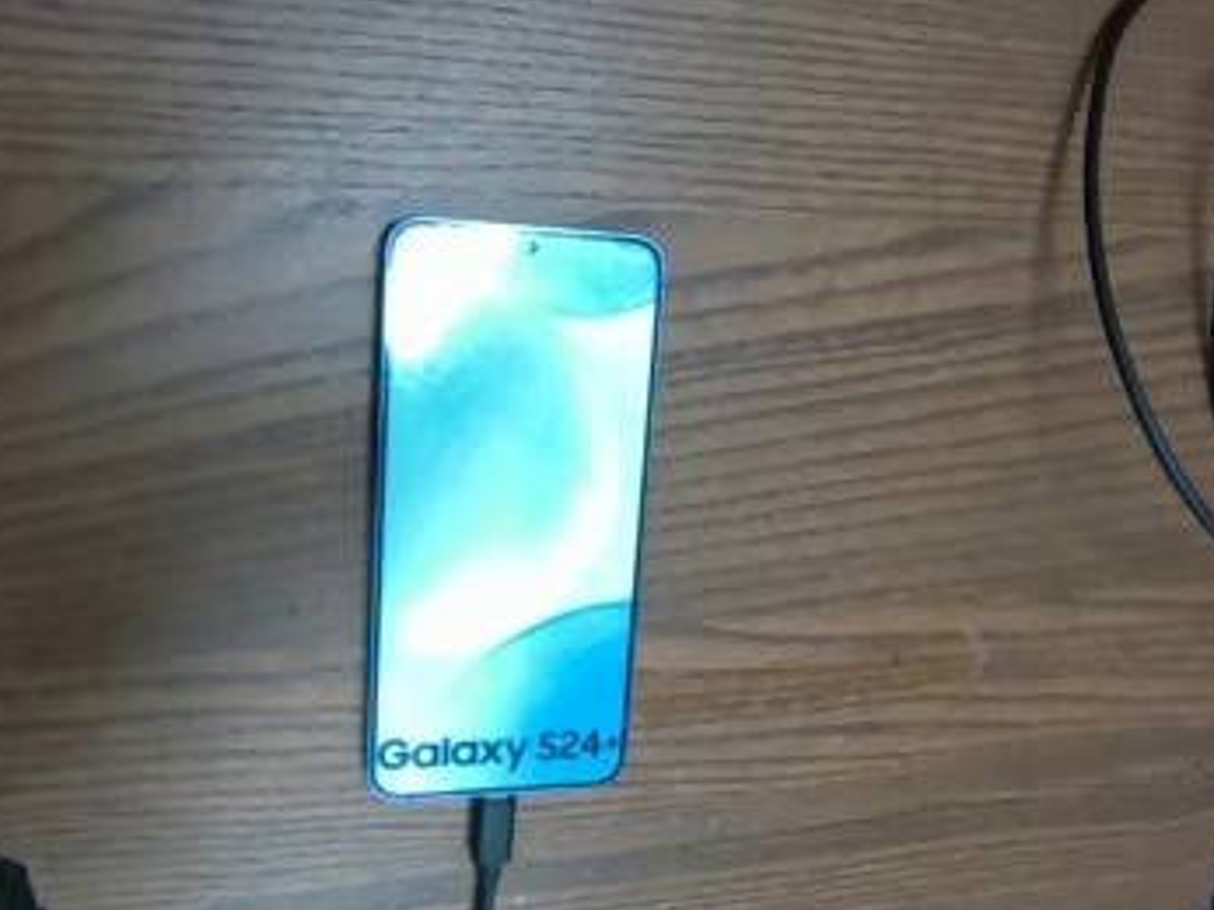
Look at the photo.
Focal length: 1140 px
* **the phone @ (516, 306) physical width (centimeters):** 7
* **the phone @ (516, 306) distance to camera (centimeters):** 30
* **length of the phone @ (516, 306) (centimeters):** 16
